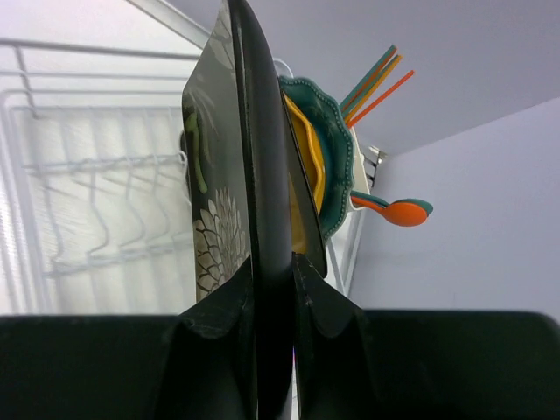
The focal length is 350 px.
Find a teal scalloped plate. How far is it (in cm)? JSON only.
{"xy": [321, 109], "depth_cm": 33.6}
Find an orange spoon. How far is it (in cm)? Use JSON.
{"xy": [407, 214], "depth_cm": 36.8}
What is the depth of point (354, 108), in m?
0.402
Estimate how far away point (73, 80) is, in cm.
39.3
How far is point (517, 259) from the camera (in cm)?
39.9
